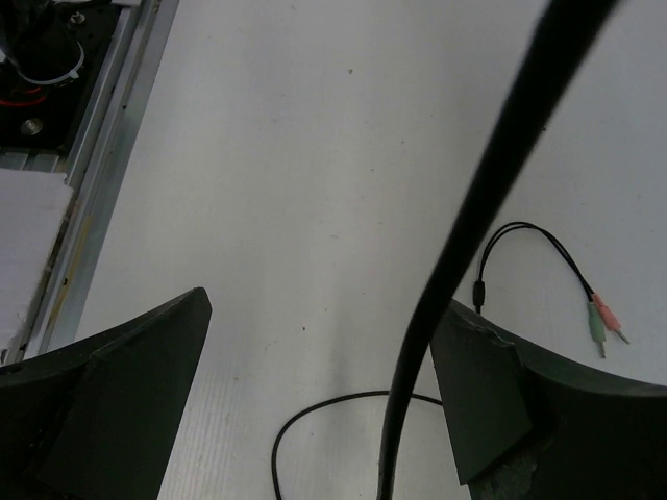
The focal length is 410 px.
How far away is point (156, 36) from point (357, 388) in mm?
447

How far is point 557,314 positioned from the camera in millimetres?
344

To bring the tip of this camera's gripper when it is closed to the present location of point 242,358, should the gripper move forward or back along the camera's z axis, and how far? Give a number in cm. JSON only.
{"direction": "forward", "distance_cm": 17.3}

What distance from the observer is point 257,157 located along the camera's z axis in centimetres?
39.4

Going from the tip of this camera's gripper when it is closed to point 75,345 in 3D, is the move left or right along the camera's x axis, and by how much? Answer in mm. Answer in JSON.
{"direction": "left", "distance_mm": 53}

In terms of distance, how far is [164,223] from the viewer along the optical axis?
1.197ft

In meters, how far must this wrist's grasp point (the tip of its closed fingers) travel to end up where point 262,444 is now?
0.20

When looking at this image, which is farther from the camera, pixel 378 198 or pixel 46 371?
pixel 378 198

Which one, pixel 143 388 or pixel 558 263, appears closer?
pixel 143 388

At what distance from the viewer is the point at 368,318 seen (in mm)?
338

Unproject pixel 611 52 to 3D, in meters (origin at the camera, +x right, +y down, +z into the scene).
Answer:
(0.320, -0.235, 0.465)

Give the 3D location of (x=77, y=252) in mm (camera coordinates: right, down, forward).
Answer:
(-227, -3, 358)

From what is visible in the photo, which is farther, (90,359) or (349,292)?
(349,292)

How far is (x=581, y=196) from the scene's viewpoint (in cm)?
39.0

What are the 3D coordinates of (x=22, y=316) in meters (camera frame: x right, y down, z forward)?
(-0.253, 0.049, 0.328)

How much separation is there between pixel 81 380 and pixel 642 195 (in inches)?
18.81

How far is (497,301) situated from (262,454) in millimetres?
225

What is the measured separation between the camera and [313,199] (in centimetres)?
37.9

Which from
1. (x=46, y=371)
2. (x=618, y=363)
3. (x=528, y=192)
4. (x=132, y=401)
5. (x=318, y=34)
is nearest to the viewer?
(x=46, y=371)

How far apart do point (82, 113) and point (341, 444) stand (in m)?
0.40

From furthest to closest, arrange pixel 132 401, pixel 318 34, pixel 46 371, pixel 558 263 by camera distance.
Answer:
1. pixel 318 34
2. pixel 558 263
3. pixel 132 401
4. pixel 46 371

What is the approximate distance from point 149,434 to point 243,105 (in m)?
0.38

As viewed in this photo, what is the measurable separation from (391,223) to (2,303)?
334mm

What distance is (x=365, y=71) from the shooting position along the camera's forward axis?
1.450 ft

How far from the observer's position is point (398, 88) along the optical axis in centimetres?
43.4

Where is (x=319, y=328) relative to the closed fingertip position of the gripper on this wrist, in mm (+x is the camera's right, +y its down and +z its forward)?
(-5, 42, 184)

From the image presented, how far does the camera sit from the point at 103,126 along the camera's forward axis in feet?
1.35
